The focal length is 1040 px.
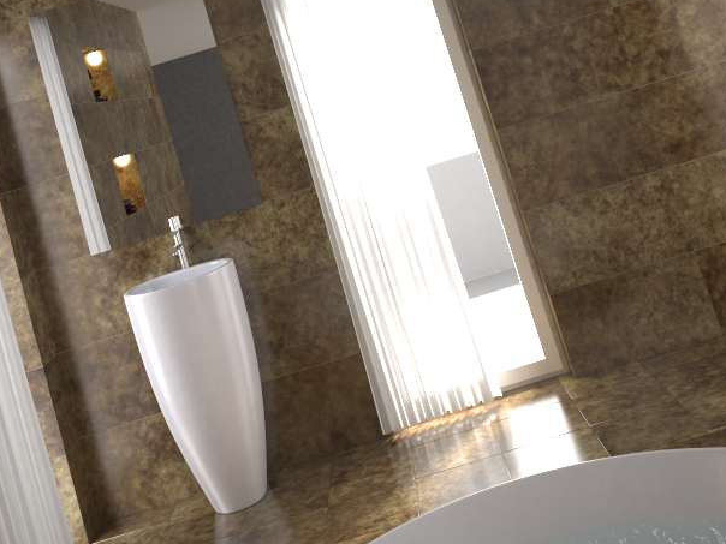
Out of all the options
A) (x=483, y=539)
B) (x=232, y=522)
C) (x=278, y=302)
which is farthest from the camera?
(x=278, y=302)

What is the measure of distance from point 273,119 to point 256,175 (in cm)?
25

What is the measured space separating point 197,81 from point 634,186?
1.92 meters

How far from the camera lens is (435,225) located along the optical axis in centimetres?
452

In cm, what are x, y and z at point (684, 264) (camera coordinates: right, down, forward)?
(135, -4, 460)

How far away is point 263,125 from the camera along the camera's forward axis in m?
4.50

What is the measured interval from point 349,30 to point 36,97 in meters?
1.40

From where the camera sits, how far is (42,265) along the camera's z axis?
460 cm

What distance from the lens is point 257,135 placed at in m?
4.50

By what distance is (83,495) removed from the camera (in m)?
4.64

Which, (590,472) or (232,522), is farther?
(232,522)

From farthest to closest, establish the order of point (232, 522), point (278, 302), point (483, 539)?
point (278, 302), point (232, 522), point (483, 539)

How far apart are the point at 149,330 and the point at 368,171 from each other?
3.62 feet

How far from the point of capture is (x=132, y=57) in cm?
444

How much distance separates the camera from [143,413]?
4707 mm

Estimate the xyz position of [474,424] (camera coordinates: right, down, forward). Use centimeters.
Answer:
(44, 58, 455)

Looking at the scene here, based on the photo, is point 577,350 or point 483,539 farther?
point 577,350

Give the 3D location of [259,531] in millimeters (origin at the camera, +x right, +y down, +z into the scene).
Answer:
(-382, 896, 4181)

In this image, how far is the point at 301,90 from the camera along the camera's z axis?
446 centimetres

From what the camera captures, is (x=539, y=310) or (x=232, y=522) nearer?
(x=232, y=522)

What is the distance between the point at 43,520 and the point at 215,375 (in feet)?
2.50

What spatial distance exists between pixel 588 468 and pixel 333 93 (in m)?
1.89

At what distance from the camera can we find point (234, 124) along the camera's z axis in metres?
4.49
